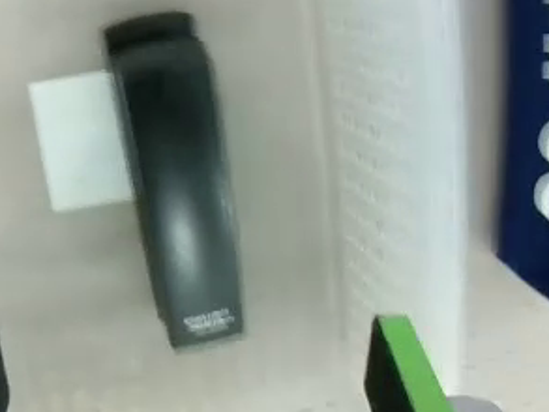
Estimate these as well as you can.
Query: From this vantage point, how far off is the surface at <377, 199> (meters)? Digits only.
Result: 0.244
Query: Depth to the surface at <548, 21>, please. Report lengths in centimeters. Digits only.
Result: 25.3
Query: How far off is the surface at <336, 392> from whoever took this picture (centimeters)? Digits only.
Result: 30.5
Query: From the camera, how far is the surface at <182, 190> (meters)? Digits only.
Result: 0.207
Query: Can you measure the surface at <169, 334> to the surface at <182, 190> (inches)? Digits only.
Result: 2.4
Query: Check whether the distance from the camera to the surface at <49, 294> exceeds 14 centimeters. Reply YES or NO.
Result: YES
